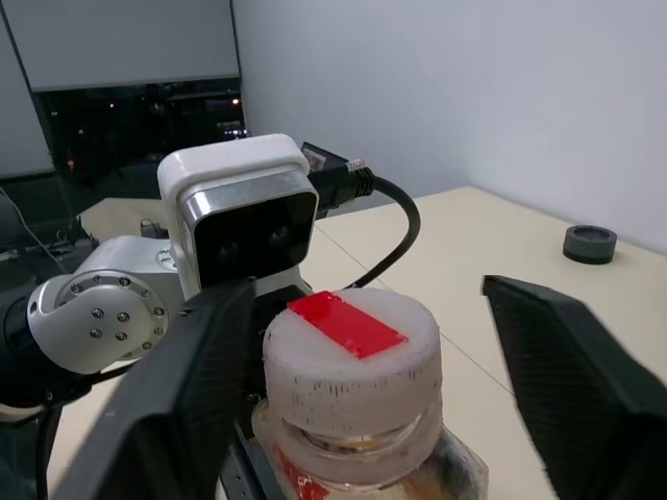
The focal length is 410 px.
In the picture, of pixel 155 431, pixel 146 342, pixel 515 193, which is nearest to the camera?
pixel 155 431

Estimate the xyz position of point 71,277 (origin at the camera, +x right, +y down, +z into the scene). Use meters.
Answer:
(-0.135, 0.015, 0.213)

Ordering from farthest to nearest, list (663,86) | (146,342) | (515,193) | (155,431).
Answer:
(515,193) → (663,86) → (146,342) → (155,431)

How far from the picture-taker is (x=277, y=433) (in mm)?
93

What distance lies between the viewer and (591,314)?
76mm

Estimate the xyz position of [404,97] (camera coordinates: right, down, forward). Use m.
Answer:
(0.178, -0.353, 0.945)

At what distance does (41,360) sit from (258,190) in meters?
0.166

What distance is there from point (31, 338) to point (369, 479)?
0.194 metres

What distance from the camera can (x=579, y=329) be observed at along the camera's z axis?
72mm

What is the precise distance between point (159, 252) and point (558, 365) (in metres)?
0.195

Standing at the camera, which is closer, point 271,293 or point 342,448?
point 342,448

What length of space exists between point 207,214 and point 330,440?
0.214ft

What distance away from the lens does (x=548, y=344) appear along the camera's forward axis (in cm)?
7.6

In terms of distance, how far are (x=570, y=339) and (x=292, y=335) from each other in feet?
0.176

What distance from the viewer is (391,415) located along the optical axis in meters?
0.079

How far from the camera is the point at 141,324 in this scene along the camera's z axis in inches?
7.99

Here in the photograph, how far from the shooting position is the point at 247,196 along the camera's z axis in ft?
0.382

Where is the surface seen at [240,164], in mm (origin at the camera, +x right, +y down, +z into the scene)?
(-26, -25, 121)

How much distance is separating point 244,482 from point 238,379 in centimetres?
6.4

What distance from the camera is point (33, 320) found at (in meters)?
0.198

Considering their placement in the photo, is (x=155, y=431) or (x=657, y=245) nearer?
(x=155, y=431)

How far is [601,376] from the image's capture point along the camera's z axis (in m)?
0.064
